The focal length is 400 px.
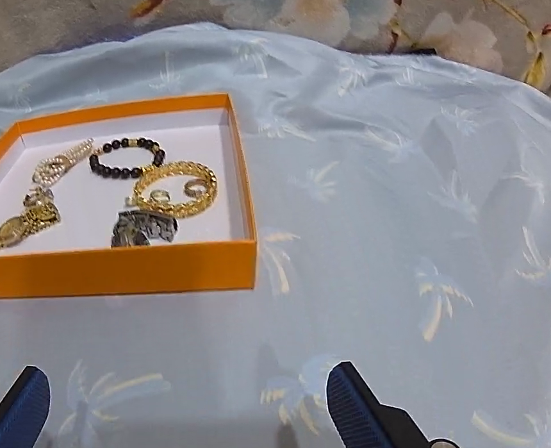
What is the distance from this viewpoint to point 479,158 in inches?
11.98

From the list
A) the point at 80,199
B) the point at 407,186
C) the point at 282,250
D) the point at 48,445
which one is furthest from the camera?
the point at 407,186

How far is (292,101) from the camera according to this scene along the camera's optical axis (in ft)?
1.175

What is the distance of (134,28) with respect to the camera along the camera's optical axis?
413mm

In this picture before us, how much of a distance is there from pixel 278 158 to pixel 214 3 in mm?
239

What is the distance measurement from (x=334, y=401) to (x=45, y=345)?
0.136 meters

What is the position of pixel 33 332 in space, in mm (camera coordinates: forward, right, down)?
(164, -118, 53)

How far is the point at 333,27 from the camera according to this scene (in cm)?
44.2

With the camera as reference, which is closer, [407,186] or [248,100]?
[407,186]

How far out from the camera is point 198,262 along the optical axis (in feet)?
0.604

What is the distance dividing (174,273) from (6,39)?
1.415 ft

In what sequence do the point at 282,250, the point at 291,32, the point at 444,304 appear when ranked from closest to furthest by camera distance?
the point at 444,304, the point at 282,250, the point at 291,32

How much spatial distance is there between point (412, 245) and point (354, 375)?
146 mm

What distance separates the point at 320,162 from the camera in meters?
0.304

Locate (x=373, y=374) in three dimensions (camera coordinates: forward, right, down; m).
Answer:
(0.162, 0.045, 0.064)

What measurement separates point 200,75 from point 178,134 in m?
0.075

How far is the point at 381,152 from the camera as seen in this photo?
32.0cm

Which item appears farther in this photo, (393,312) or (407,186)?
(407,186)

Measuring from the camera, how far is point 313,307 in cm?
19.2

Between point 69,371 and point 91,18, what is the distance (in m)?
0.419

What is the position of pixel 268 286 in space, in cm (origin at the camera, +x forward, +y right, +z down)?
(20.2, -0.3, 3.2)

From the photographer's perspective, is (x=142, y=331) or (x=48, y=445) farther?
(x=142, y=331)

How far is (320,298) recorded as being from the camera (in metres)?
0.197
